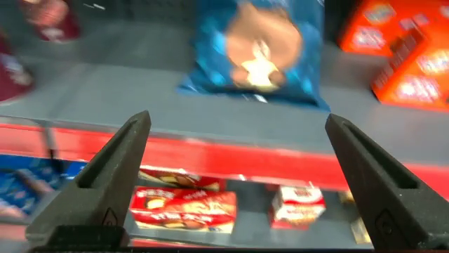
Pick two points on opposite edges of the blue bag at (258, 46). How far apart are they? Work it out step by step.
Actual size ≈ 16.4 cm
Endpoints: (195, 39), (320, 54)
Size in the image = √((320 − 195)² + (54 − 39)²) = 126 px
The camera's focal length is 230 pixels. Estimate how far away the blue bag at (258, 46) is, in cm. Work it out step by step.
Depth = focal length × actual size ÷ size in the image = 230 × 16.4 ÷ 126 = 29.9 cm
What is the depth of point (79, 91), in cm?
31.0
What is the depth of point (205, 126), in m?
0.277
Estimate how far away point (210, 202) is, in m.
0.552
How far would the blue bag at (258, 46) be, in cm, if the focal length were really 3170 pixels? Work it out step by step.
Depth = focal length × actual size ÷ size in the image = 3170 × 16.4 ÷ 126 = 412.6 cm
